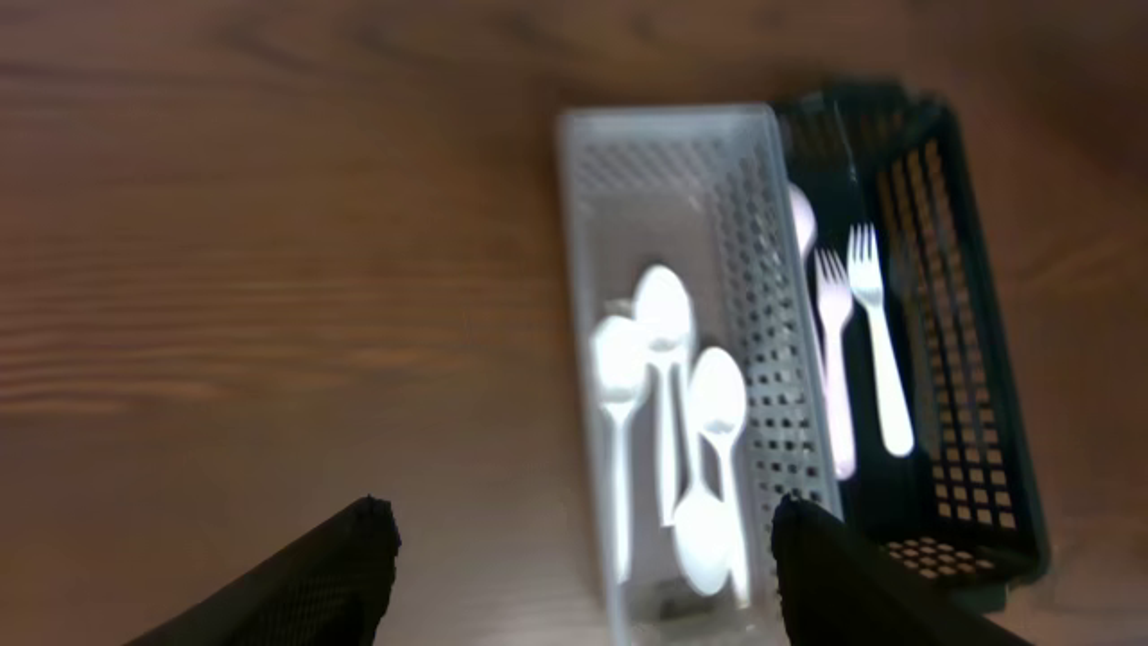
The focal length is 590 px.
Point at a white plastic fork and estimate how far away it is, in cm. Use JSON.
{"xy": [867, 284], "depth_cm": 41.1}
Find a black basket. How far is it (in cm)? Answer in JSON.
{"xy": [942, 503], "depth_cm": 37.9}
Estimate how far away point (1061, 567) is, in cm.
41.1
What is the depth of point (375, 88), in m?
0.41
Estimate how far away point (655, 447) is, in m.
0.39
